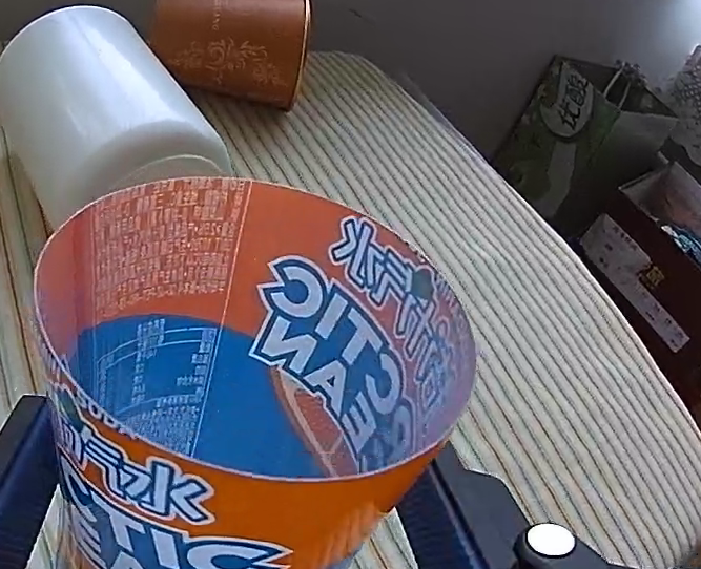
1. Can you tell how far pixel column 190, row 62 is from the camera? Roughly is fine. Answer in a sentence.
Measured from the camera, pixel column 190, row 62 is 33 centimeters away.
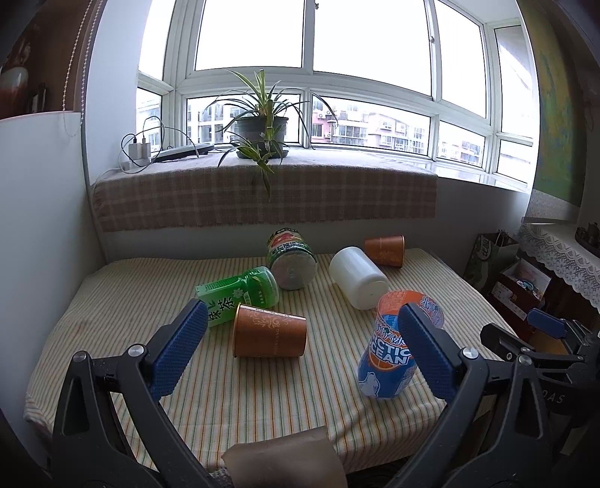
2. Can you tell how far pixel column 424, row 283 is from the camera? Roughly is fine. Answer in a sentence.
Measured from the camera, pixel column 424, row 283 is 43 centimeters away.
